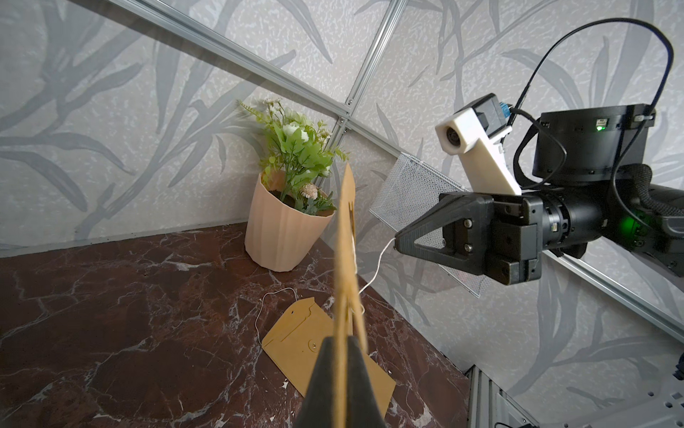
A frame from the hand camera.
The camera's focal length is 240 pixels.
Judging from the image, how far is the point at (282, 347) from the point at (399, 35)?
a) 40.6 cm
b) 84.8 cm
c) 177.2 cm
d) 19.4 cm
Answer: b) 84.8 cm
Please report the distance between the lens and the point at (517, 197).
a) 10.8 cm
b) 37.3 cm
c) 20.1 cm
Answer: c) 20.1 cm
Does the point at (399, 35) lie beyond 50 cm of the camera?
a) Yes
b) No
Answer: a) Yes
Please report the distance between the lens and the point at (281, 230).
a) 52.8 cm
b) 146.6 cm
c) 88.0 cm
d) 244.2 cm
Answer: a) 52.8 cm
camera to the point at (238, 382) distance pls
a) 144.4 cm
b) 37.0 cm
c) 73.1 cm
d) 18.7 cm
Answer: b) 37.0 cm
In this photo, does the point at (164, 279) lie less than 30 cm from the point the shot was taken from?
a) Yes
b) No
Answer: b) No
